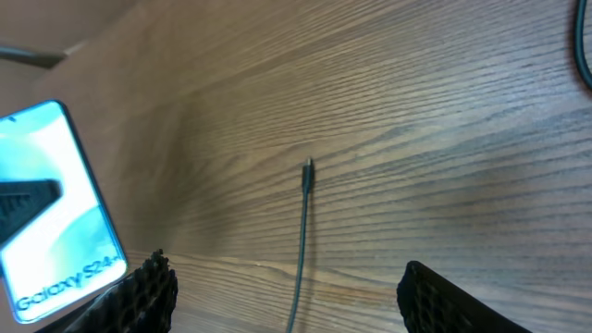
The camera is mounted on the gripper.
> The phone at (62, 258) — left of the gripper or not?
yes
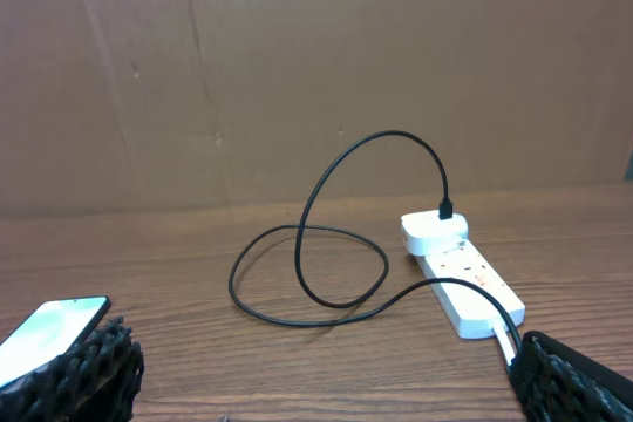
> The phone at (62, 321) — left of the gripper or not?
yes
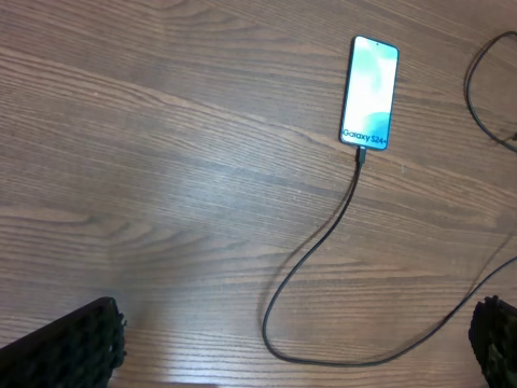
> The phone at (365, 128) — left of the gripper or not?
no
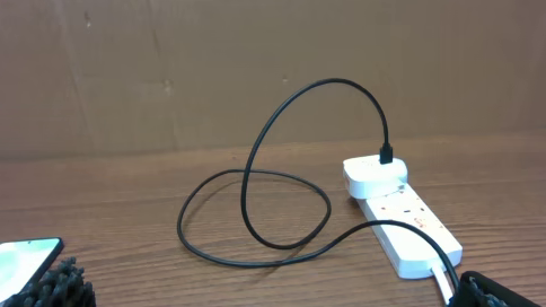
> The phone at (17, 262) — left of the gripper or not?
yes
